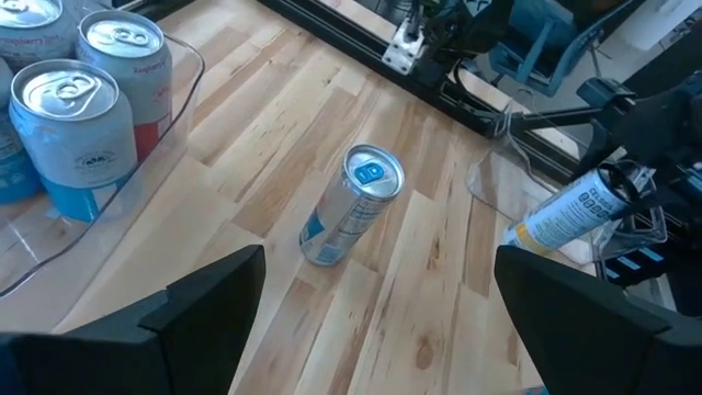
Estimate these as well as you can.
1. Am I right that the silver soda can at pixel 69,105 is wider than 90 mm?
No.
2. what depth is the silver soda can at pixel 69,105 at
The silver soda can at pixel 69,105 lies at roughly 21.8 cm from the camera.
